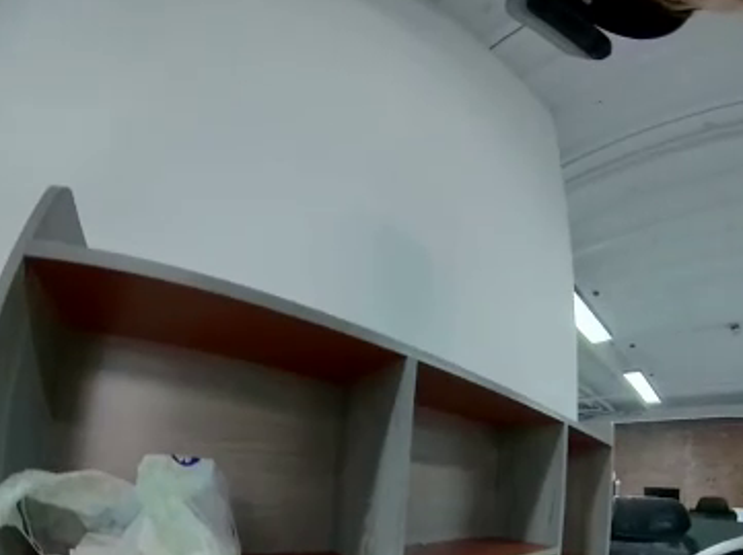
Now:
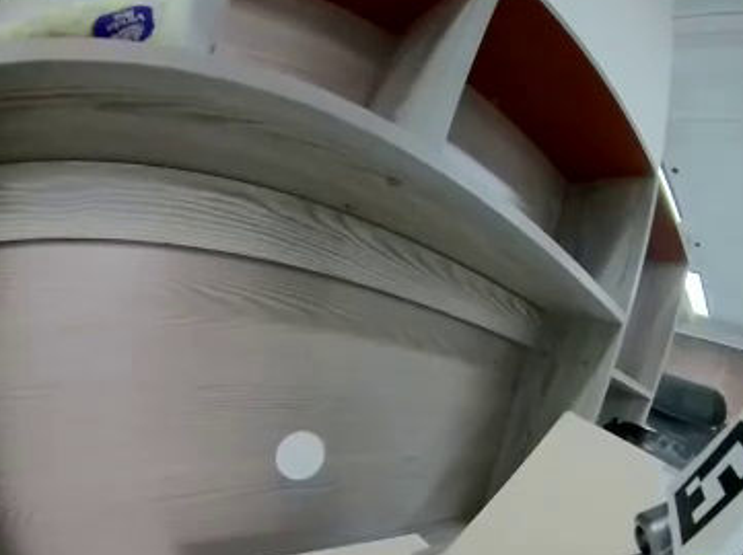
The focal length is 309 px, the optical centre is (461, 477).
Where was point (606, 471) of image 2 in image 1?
out of view
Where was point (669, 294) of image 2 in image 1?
[602, 473]
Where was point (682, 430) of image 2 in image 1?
[651, 548]
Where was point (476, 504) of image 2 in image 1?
out of view
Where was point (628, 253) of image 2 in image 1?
[552, 495]
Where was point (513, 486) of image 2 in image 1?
out of view
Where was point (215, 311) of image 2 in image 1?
out of view
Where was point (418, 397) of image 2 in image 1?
out of view
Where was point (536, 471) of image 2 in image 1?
out of view
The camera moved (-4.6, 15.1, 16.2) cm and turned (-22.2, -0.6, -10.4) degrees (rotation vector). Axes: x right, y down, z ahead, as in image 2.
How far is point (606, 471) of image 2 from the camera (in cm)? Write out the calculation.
In image 1: out of view, so can't triangulate
Depth by eye ≈ 33.8 cm
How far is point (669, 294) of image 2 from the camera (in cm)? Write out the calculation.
In image 1: (602, 473)
Lens distortion: too large to triangulate
Depth by eye ≈ 47.4 cm
